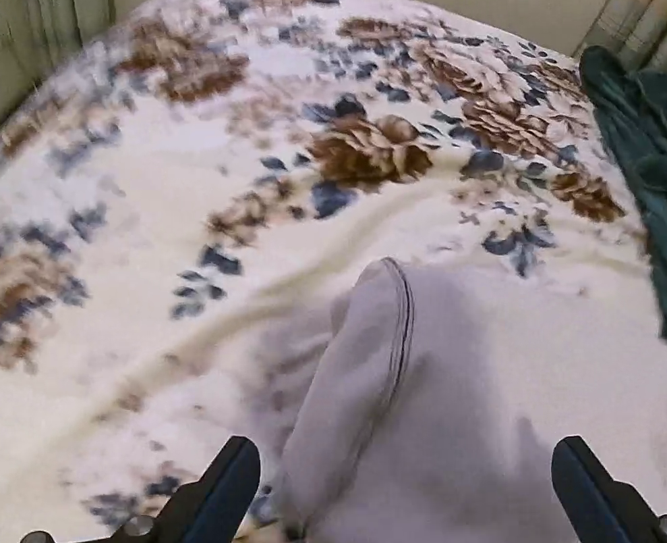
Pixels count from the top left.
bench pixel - No bench in this image
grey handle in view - No
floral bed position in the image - (144,244)
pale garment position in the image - (434,406)
